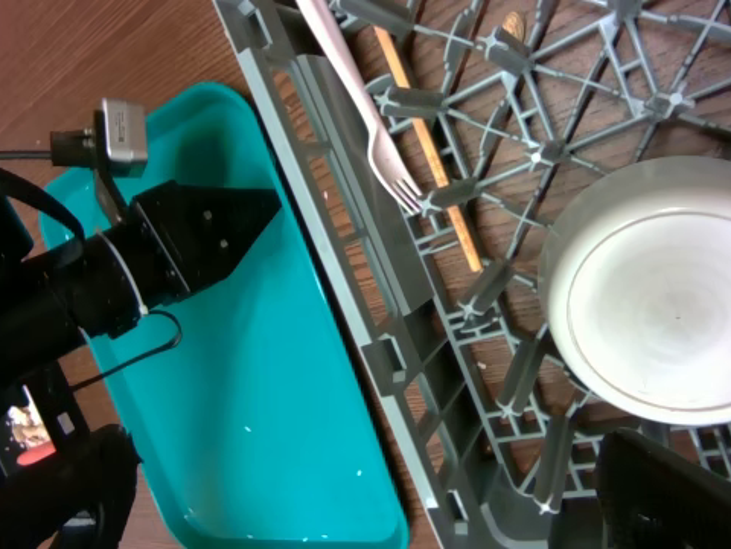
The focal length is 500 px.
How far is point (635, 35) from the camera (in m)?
0.243
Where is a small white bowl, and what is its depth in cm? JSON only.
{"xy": [690, 281], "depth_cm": 18.6}
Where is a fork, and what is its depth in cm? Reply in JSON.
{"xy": [389, 166], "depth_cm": 30.3}
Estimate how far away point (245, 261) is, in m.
0.407
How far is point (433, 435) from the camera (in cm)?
29.8
